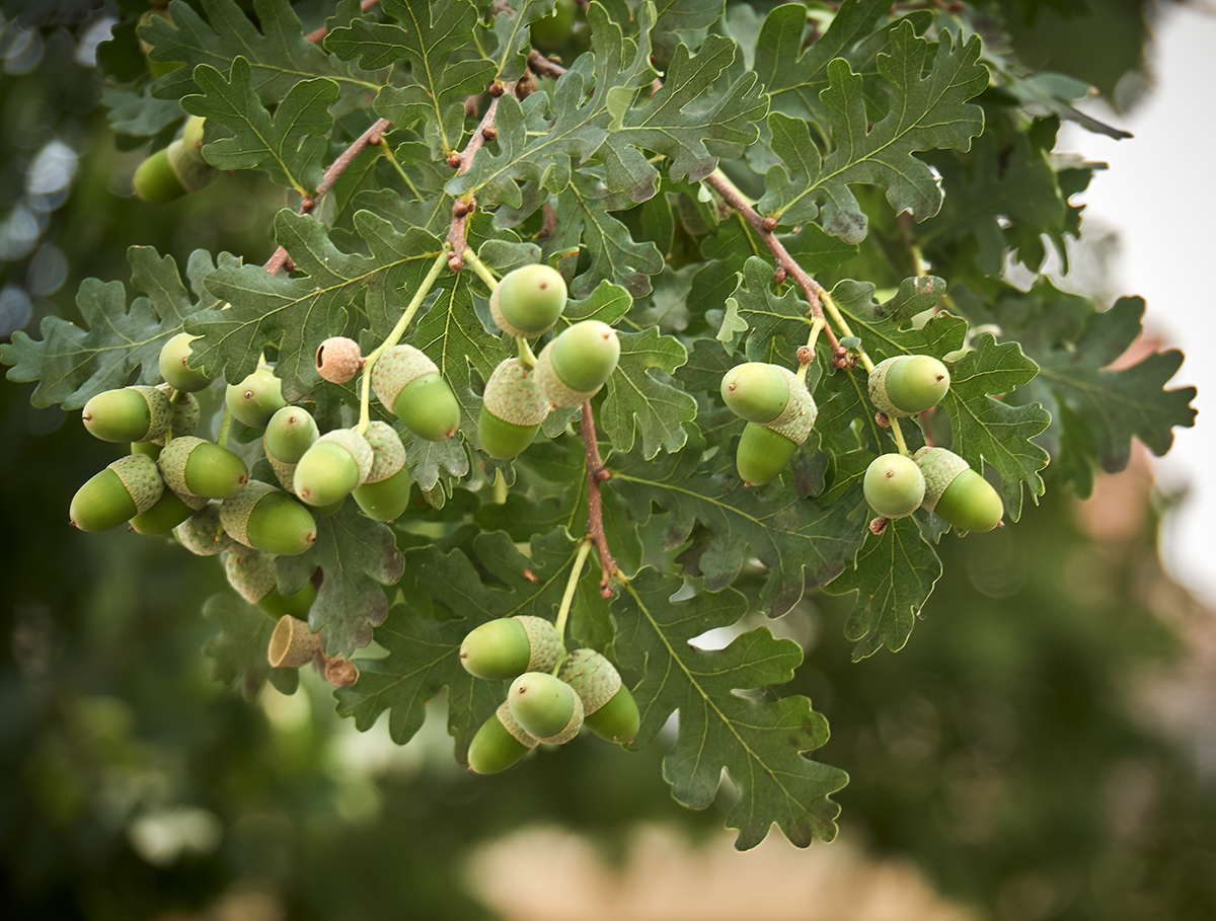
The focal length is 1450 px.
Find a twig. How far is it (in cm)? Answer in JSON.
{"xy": [780, 257], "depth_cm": 39.8}
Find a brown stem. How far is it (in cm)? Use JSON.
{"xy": [596, 500], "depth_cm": 41.7}
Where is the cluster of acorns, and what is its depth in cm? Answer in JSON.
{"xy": [887, 471], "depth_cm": 35.9}
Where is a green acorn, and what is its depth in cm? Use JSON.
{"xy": [511, 647], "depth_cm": 38.0}
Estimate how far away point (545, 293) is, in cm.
33.5
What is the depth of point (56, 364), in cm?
41.4
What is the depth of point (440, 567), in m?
0.431
